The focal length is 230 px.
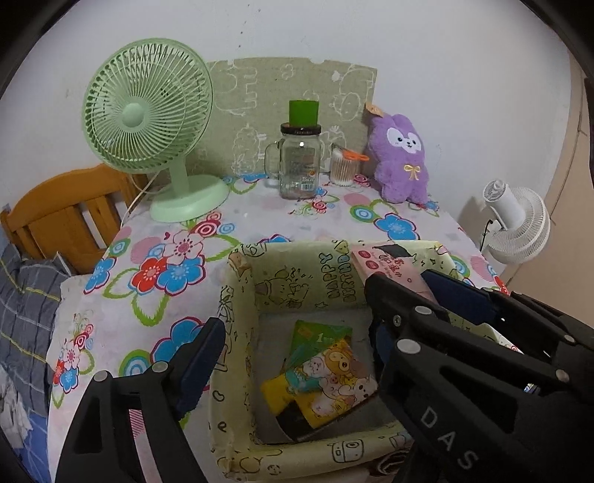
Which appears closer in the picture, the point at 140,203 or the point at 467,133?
the point at 140,203

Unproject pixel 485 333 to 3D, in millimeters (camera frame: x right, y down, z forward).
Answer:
(141, 56, 124)

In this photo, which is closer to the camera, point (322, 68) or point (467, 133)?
point (322, 68)

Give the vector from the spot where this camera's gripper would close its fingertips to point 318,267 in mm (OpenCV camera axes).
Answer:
(16, -28, 61)

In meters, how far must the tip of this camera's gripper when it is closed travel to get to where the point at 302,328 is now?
0.07

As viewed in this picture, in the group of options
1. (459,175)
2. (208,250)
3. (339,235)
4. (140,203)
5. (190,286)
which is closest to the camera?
(190,286)

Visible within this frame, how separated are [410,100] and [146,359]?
0.70 metres

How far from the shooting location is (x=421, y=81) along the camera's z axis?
0.38m

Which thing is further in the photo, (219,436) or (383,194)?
(383,194)

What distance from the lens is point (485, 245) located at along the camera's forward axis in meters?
0.57

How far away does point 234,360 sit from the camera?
0.411ft

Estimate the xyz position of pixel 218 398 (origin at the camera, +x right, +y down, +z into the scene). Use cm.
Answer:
(-4.1, 7.0, 9.5)

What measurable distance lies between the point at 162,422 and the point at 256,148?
1.747 feet

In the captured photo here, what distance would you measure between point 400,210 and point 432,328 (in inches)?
16.22

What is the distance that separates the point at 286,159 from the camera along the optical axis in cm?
37.5

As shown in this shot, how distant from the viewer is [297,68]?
0.36 meters

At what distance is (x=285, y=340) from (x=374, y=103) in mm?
526

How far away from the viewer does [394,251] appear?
15.2cm

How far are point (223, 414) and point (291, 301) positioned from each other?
0.14m

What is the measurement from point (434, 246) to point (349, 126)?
1.329 feet

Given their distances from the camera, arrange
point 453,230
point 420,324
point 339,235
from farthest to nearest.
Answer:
1. point 453,230
2. point 339,235
3. point 420,324

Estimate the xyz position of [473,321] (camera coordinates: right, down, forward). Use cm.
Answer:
(9.7, 3.5, 9.7)

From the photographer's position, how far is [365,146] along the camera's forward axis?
50.0cm

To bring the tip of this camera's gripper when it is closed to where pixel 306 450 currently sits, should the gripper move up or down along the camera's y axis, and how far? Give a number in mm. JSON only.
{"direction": "down", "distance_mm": 56}

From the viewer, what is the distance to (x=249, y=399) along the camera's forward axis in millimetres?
132

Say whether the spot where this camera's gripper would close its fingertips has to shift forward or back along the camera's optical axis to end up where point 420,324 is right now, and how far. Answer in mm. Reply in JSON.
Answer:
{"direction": "back", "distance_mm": 65}

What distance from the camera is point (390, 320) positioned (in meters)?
0.09
